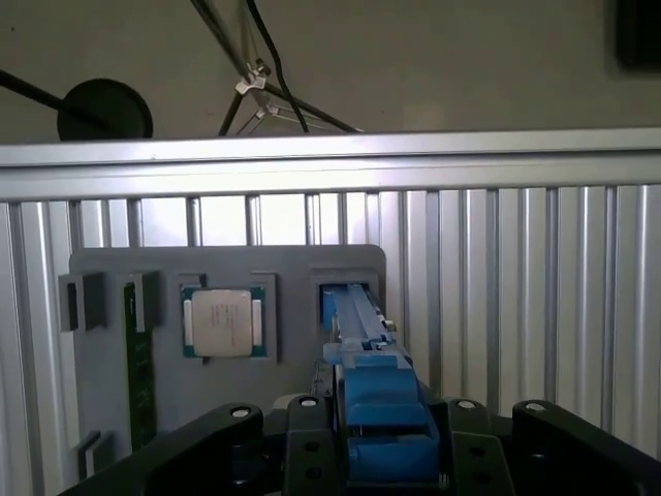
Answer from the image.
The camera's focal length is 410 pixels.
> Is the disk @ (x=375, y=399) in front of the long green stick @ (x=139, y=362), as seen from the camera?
Yep
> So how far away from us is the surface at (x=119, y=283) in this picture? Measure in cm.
Approx. 24.3 cm
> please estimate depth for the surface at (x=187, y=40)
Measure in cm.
Approx. 109.3 cm
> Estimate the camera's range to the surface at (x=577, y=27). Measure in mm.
Approx. 1093 mm
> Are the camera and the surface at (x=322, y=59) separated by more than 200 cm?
Nope
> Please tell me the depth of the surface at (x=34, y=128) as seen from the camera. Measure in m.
Approx. 1.088 m
